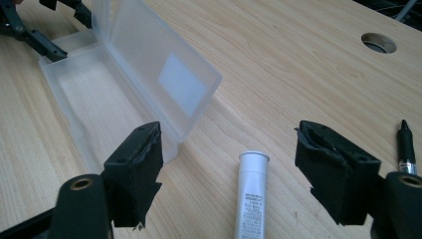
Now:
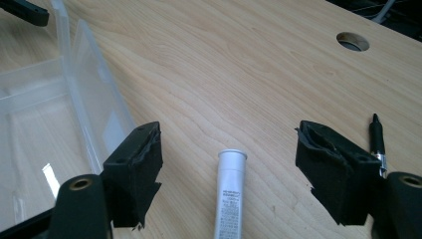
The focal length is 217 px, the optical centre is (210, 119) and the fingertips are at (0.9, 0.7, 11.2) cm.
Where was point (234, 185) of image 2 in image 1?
[256, 189]
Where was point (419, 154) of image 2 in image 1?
out of view
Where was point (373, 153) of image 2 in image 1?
[402, 162]
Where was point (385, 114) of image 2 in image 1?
[414, 120]
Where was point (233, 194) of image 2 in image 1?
[256, 198]
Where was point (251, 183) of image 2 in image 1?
[272, 187]
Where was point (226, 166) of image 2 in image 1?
[248, 168]
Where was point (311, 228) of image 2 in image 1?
[334, 237]
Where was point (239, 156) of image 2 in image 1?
[261, 159]
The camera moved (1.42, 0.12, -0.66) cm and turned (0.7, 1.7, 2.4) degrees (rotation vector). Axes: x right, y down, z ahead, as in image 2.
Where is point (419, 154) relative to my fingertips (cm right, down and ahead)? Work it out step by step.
Match in image 1: out of view, so can't triangulate
Estimated depth: about 22.4 cm
Right of the camera: about 21.7 cm
Down from the camera: about 3.7 cm
Offset = (right, down, depth) - fingertips = (21.7, 3.7, 22.4) - (0.9, 0.7, 11.2) = (20.8, 3.0, 11.2) cm
Between the fingers? no
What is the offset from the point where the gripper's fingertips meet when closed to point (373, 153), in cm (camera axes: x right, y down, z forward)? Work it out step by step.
Match in image 1: (402, 162)
Lens distortion: small
Corrected for the turn = (402, 162) rotated by (-0.7, -1.7, -2.4) degrees = (393, 156)
Shift in x = 393 - 373 = 20 px
Pixels from centre = 393 - 210 = 183 px
Depth = (focal length * move right - pixels from centre * move ahead) / shift = (217 * 1.42 - 183 * (-0.66)) / 20 = (308.14 - (-120.78)) / 20 = 428.92 / 20 = 21.4 cm
Right of the camera: about 16.3 cm
Down from the camera: about 3.5 cm
Offset = (right, down, depth) - fingertips = (16.3, 3.5, 21.4) - (0.9, 0.7, 11.2) = (15.4, 2.8, 10.2) cm
Between the fingers? no
